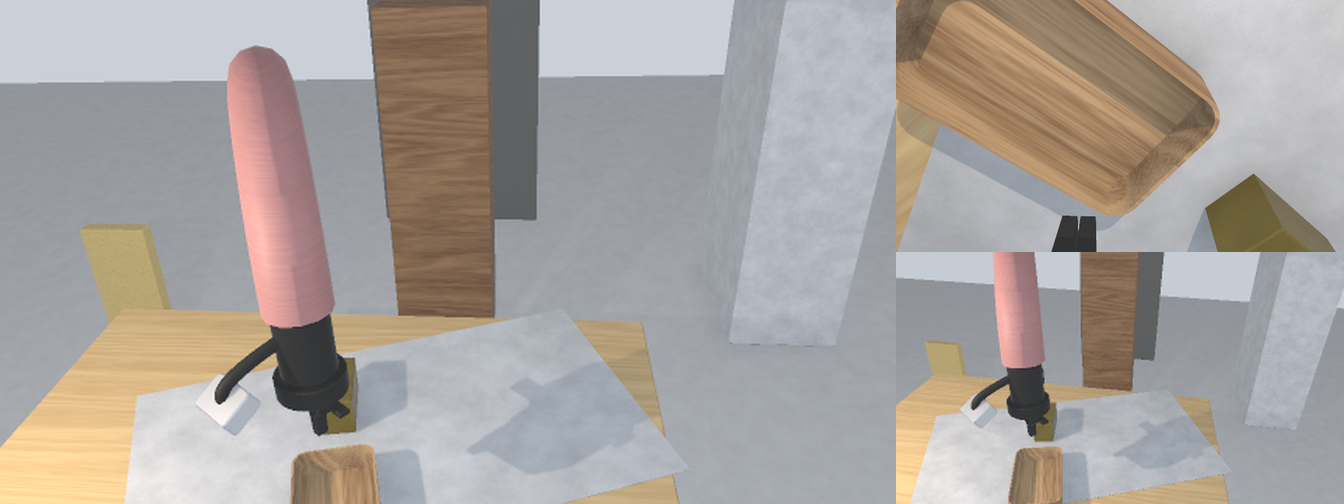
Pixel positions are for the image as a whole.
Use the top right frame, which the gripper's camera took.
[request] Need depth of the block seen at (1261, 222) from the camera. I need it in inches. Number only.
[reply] 8.1
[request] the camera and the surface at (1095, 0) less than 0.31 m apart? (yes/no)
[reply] Yes
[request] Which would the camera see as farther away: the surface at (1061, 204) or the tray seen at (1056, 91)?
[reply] surface at (1061, 204)
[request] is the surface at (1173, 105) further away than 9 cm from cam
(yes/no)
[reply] Yes
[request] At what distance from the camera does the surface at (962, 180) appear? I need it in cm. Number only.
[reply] 24.6
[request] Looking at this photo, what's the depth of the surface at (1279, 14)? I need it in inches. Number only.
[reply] 7.2
